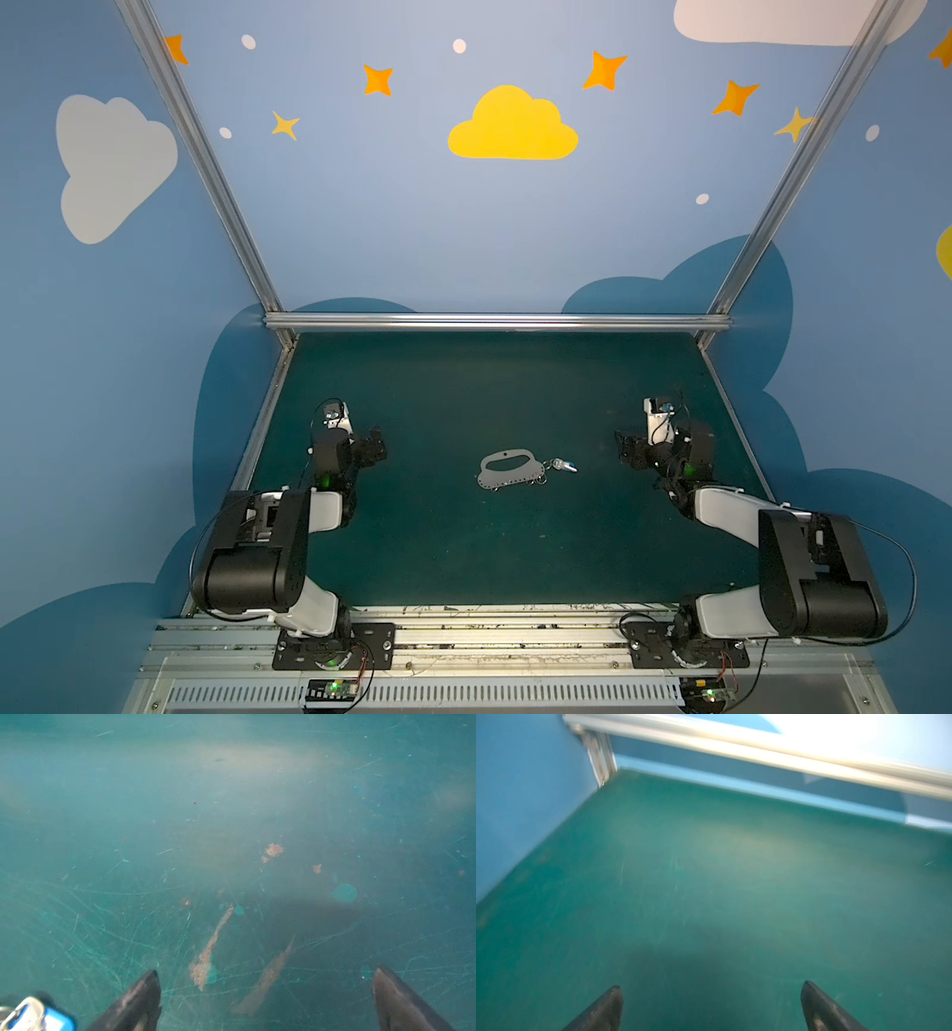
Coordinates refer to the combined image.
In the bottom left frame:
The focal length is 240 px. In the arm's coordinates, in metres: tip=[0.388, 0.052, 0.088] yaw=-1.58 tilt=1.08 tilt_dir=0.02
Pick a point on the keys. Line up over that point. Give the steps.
Keys: pixel (32, 1027)
Going straight down, the gripper lands at: (265, 995)
Gap right in the image ≈ -0.152 m
Gap up in the image ≈ -0.015 m
Image right, in the arm's axes = (cos(yaw), sin(yaw)) = (cos(-1.58), sin(-1.58)) = (-0.009, -1.000)
Image up, in the arm's axes = (-sin(yaw), cos(yaw)) = (1.000, -0.009)
Move = gap right × image right + gap up × image up = -0.152 × (-0.009, -1.000) + (-0.015) × (1.000, -0.009) = (-0.014, 0.152) m
Target = tip + move = (0.388, 0.052) + (-0.014, 0.152) = (0.374, 0.204) m
Distance to move = √((-0.014)² + 0.152²) = 0.153 m
Already lined up (within 0.02 m)? 0.153 ≥ 0.02, so no
